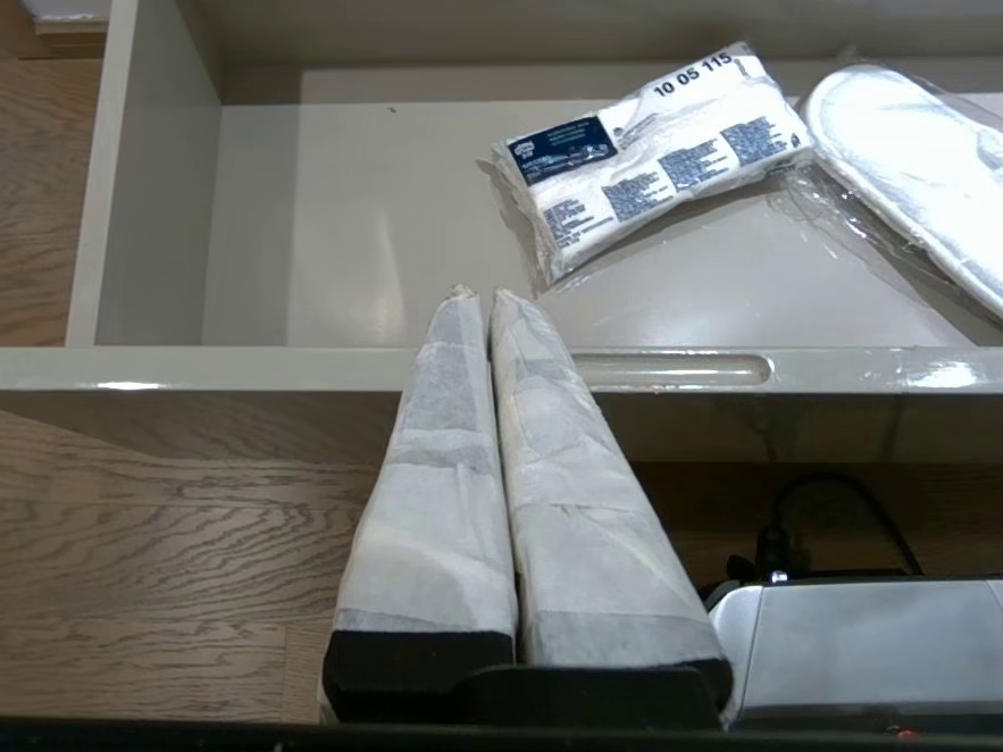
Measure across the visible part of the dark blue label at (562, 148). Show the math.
Real size ≈ 6.8 cm
Opposite edges: (518, 165), (607, 132)
Size in the image = sqrt((607 - 518)^2 + (165 - 132)^2) = 95 px
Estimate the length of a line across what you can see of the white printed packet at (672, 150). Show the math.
Real size ≈ 19.3 cm
Opposite edges: (525, 214), (786, 102)
Size in the image = sqrt((786 - 525)^2 + (214 - 102)^2) = 284 px
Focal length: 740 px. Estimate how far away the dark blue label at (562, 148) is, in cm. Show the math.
Depth = focal length * real size / size in the image = 740 * 6.8 / 95 = 53.0 cm
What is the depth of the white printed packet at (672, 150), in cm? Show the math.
Depth = focal length * real size / size in the image = 740 * 19.3 / 284 = 50.3 cm
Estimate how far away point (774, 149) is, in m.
0.497
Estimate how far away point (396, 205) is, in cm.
55.4
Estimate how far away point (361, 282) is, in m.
0.537
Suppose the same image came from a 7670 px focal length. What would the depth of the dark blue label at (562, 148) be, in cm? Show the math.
Depth = focal length * real size / size in the image = 7670 * 6.8 / 95 = 549.0 cm
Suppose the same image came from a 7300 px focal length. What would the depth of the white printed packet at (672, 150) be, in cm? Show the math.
Depth = focal length * real size / size in the image = 7300 * 19.3 / 284 = 496.1 cm
